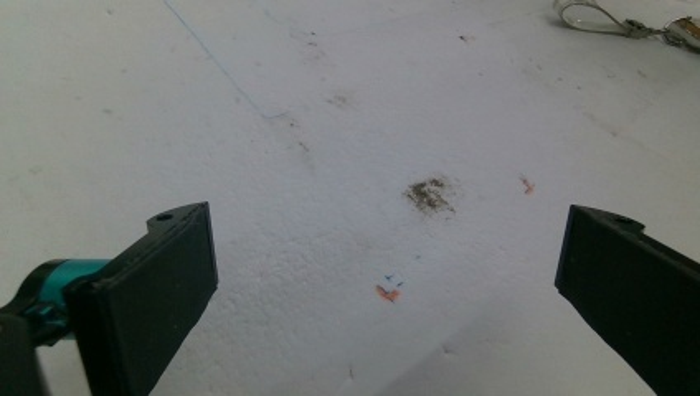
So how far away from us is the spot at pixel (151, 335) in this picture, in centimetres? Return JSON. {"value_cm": 6.3}
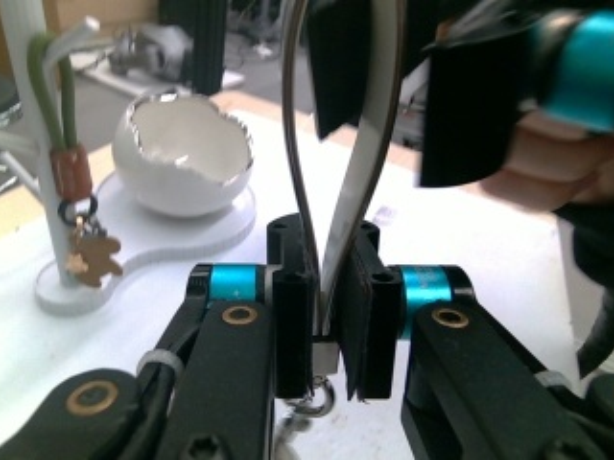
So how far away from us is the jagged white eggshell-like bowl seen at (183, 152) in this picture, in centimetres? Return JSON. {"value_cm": 43.6}
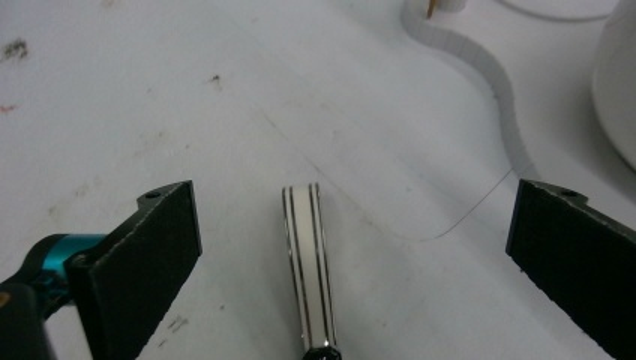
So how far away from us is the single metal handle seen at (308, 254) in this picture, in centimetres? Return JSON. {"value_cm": 14.0}
